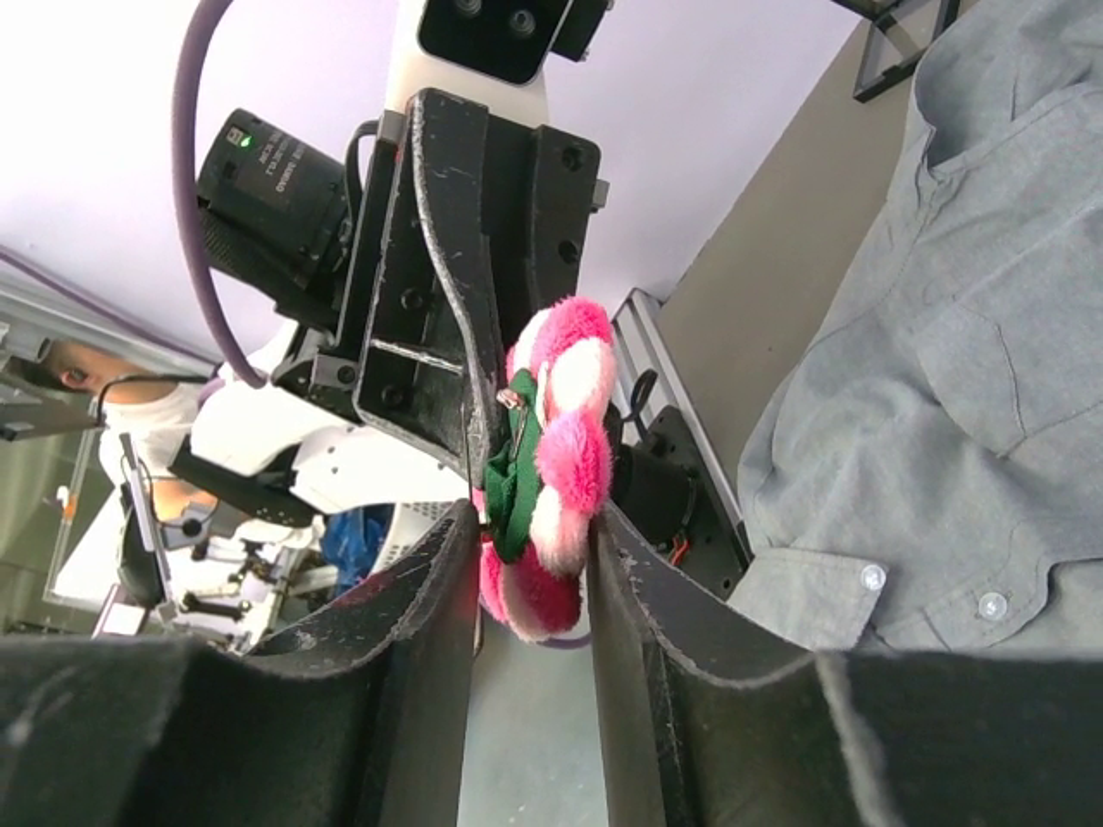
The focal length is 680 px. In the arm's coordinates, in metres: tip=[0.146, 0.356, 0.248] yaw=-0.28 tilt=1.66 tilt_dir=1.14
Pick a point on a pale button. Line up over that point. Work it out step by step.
Pale button: at (874, 576)
Where the gripper would land: (534, 510)
Offset right in the picture ≈ -0.047 m, ignoring height (the point only appears right of the landing spot because of the viewpoint)
Offset up in the picture ≈ 0.094 m, ignoring height (the point only appears below the landing spot because of the viewpoint)
Picture right, in the arm's axes = (cos(yaw), sin(yaw)) = (cos(-0.28), sin(-0.28)) = (0.961, -0.276)
Picture up, in the arm's axes = (-sin(yaw), cos(yaw)) = (0.276, 0.961)
Move = offset right × picture right + offset up × picture up = -0.047 × (0.961, -0.276) + 0.094 × (0.276, 0.961) = (-0.019, 0.103) m
New position = tip + move = (0.146, 0.356) + (-0.019, 0.103) = (0.127, 0.459) m
Distance to move = √((-0.019)² + 0.103²) = 0.105 m
Lined up already (within 0.02 m)? 0.105 ≥ 0.02, so no
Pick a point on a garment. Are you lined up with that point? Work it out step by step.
Garment: at (921, 469)
Where the gripper would land: (534, 510)
Offset right in the picture ≈ -0.003 m
Offset up in the picture ≈ 0.130 m
Picture right, in the arm's axes = (cos(yaw), sin(yaw)) = (cos(-0.28), sin(-0.28)) = (0.961, -0.276)
Picture up, in the arm's axes = (-sin(yaw), cos(yaw)) = (0.276, 0.961)
Move = offset right × picture right + offset up × picture up = -0.003 × (0.961, -0.276) + 0.130 × (0.276, 0.961) = (0.033, 0.126) m
New position = tip + move = (0.146, 0.356) + (0.033, 0.126) = (0.179, 0.482) m
Distance to move = √(0.033² + 0.126²) = 0.130 m
Lined up (within 0.02 m)? 0.130 ≥ 0.02, so no
